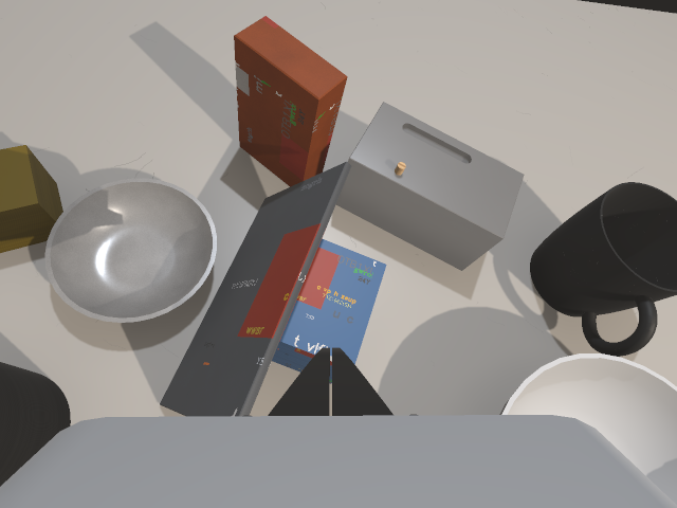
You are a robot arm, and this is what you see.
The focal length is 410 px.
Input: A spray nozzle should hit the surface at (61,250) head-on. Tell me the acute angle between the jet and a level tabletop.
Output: 28°
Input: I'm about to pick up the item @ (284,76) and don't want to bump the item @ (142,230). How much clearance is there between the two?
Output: 0.070 metres
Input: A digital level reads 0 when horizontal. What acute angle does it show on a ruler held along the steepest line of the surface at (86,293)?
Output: 49°
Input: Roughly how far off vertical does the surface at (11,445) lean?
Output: 0°
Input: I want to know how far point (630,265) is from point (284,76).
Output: 0.321 metres
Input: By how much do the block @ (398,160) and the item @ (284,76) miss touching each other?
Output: 0.022 metres
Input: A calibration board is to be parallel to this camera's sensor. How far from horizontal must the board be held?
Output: 26°
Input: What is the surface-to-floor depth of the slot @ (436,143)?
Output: 0.005 metres
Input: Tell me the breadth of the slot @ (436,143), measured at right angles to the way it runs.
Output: 0.010 metres
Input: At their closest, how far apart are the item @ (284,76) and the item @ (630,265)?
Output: 0.195 metres
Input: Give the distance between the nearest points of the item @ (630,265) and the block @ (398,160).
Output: 0.048 metres
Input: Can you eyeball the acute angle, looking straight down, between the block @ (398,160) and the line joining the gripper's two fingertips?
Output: 26°
